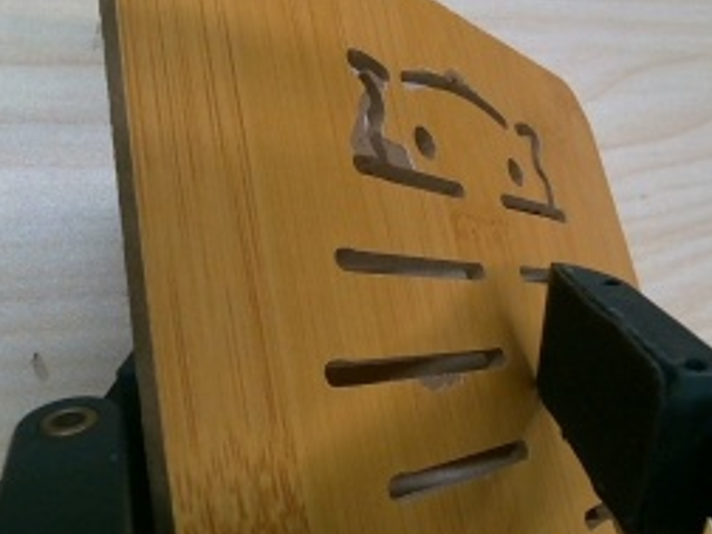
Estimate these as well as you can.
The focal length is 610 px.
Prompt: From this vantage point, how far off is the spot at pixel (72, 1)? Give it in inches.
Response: about 5.6 in

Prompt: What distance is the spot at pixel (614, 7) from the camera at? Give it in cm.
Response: about 19.8 cm

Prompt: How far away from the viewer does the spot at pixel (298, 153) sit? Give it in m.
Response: about 0.082 m

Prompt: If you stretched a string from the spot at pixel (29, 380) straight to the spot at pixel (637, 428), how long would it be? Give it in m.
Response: about 0.106 m

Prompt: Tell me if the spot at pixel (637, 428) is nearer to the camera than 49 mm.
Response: no

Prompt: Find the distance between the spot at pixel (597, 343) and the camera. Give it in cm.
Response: about 8.4 cm

